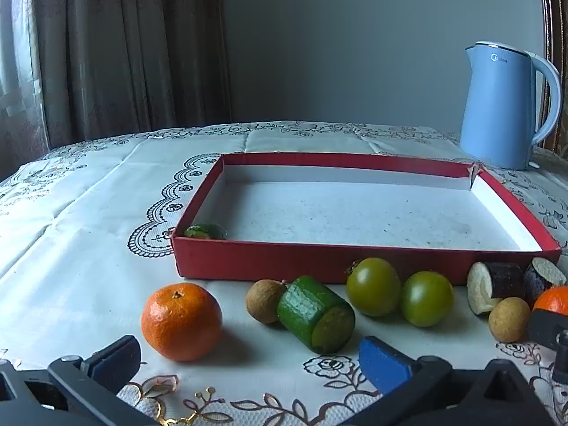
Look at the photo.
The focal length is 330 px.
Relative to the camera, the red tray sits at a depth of 211 mm.
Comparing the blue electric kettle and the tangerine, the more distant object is the blue electric kettle.
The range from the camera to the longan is 186 mm.
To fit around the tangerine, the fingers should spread 43 mm.
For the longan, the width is 19 mm.
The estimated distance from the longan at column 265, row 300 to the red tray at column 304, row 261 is 43 mm.
